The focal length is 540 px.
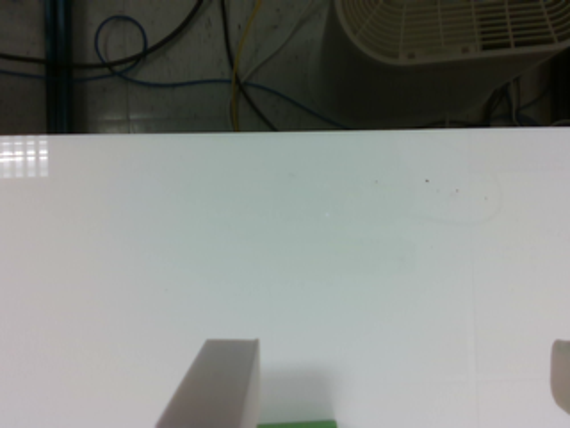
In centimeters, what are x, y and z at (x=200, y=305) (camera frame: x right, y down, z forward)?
(-4.7, 5.1, 29.9)

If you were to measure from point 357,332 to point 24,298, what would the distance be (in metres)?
0.182

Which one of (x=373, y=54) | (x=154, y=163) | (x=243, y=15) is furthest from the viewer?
(x=243, y=15)

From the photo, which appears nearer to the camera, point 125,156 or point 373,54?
point 125,156

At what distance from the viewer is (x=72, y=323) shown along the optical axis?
0.299 metres

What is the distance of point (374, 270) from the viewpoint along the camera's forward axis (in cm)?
29.9

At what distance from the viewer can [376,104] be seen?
101.5 centimetres

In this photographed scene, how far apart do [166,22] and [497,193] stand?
1.096 m

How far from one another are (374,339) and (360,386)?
26mm

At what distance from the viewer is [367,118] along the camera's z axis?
111.4 centimetres

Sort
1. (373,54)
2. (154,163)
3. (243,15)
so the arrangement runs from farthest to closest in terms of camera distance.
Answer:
(243,15), (373,54), (154,163)

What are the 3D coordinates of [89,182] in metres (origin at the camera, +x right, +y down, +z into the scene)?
(-0.107, -0.016, 0.299)

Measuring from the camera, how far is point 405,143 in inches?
11.76

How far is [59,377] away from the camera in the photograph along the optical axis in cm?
29.9

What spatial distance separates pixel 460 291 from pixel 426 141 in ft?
0.275

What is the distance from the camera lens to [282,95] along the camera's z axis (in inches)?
48.34

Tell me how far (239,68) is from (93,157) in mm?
986

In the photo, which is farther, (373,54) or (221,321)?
(373,54)

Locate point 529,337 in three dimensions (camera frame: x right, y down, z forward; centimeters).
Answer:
(13.2, 6.8, 30.0)

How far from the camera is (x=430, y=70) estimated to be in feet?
2.720

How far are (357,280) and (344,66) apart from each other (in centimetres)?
66.1

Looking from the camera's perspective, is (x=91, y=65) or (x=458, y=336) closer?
(x=458, y=336)

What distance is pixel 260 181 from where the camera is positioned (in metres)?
0.299
